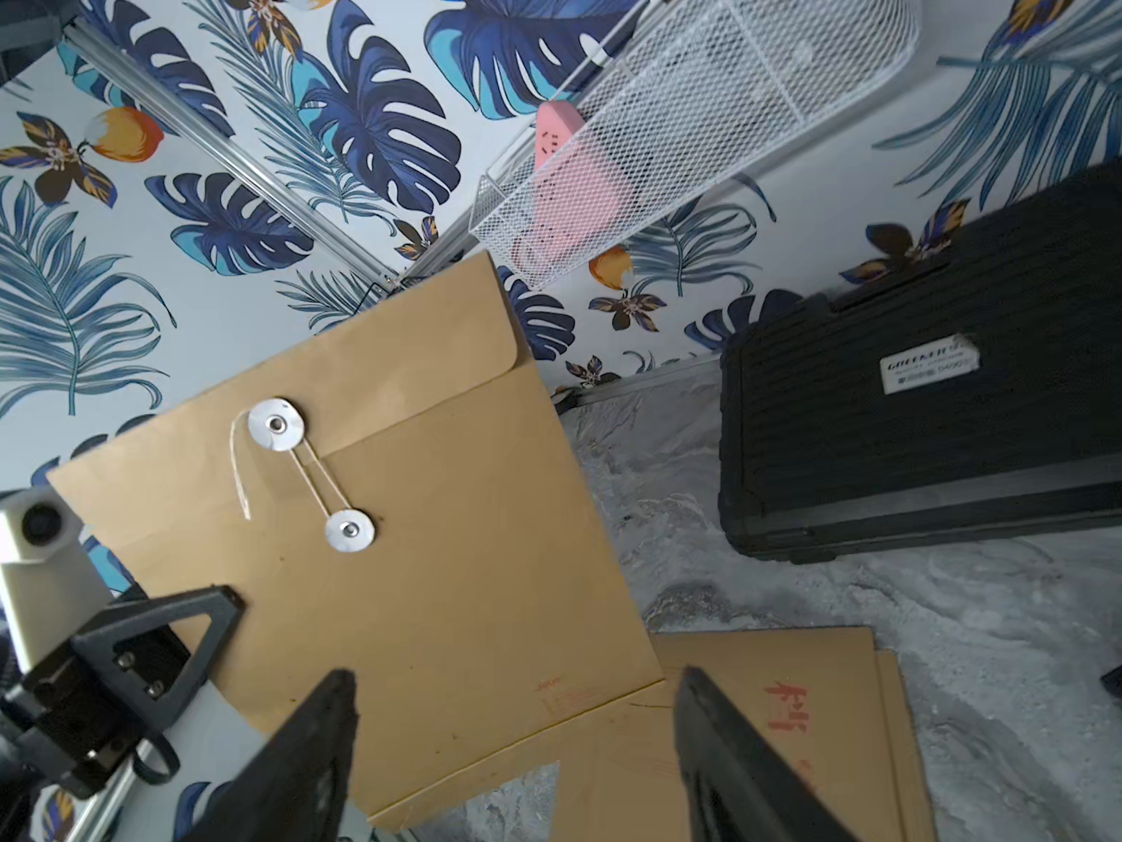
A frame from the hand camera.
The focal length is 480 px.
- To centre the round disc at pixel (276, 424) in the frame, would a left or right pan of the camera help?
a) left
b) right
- a)
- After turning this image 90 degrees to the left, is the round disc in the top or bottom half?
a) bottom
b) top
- a)
